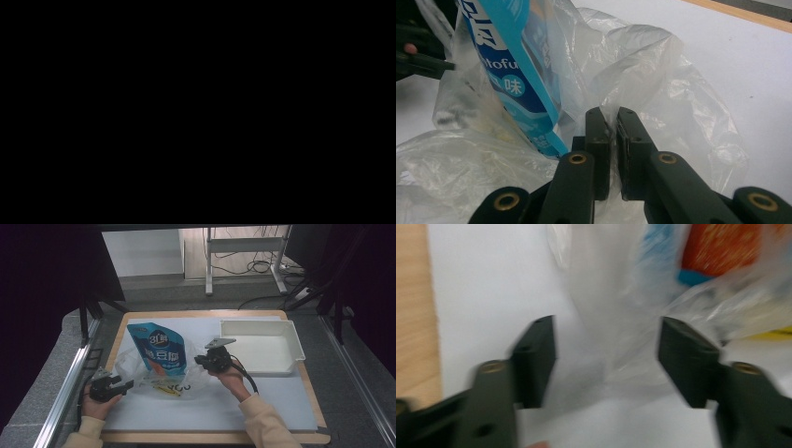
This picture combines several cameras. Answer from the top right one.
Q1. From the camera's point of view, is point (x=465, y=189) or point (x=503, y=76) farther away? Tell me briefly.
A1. The more distant is point (x=465, y=189).

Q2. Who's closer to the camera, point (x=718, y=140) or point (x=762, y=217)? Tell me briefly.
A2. Point (x=762, y=217), it seems.

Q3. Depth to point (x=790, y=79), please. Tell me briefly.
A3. Close to 231 mm.

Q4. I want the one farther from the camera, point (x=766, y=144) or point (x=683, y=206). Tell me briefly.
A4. It would be point (x=766, y=144).

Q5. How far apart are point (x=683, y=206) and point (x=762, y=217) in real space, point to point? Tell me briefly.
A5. Estimated: 18 mm.

